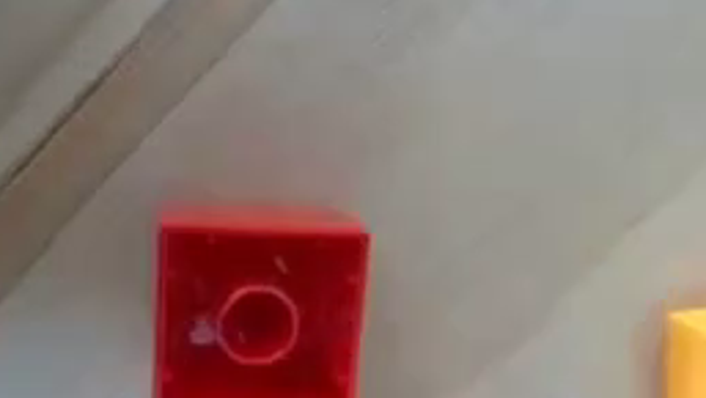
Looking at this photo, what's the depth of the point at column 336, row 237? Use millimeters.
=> approximately 136 mm
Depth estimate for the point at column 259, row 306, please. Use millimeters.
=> approximately 136 mm
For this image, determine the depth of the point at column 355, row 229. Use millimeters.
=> approximately 138 mm
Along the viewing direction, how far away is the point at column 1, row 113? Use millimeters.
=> approximately 142 mm
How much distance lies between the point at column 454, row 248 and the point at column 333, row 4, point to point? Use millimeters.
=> approximately 49 mm
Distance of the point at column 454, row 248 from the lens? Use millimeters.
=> approximately 167 mm
